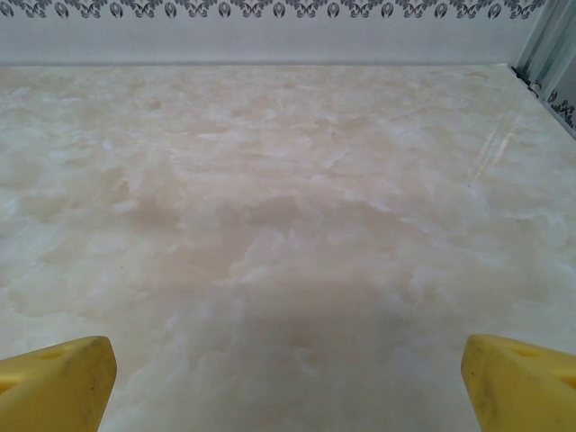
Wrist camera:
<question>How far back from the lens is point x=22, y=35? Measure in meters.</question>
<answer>0.397 m</answer>
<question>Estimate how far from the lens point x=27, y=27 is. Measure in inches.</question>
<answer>15.4 in</answer>
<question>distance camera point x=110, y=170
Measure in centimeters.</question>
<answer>26.9 cm</answer>
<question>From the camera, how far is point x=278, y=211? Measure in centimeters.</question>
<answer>24.1 cm</answer>
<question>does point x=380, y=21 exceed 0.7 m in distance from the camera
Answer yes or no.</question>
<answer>No</answer>
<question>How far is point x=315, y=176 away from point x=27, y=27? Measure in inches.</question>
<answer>15.1 in</answer>
